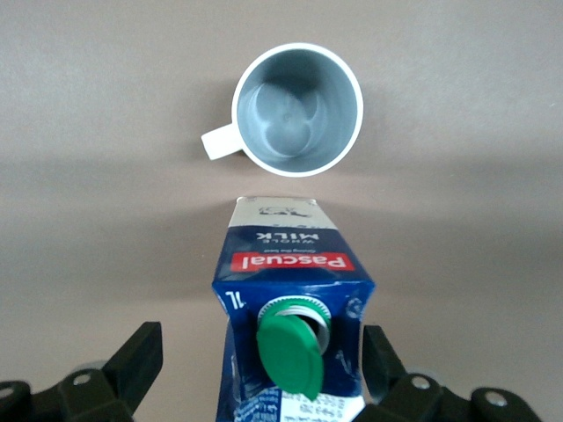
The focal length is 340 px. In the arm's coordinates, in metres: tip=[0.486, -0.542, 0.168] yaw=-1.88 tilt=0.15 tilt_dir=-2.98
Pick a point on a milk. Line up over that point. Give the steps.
Milk: at (295, 299)
Going straight down, the gripper lands at: (262, 343)
Gap right in the picture ≈ 0.014 m
Gap up in the picture ≈ 0.032 m
Picture right, in the arm's axes = (cos(yaw), sin(yaw)) = (cos(-1.88), sin(-1.88)) = (-0.304, -0.953)
Picture up, in the arm's axes = (-sin(yaw), cos(yaw)) = (0.953, -0.304)
Move = gap right × picture right + gap up × picture up = 0.014 × (-0.304, -0.953) + 0.032 × (0.953, -0.304) = (0.026, -0.023) m
Goal = tip + move = (0.486, -0.542) + (0.026, -0.023) = (0.512, -0.565) m
Distance to move = √(0.026² + (-0.023)²) = 0.035 m
Lined up before moving (within 0.02 m)? 0.035 ≥ 0.02, so no
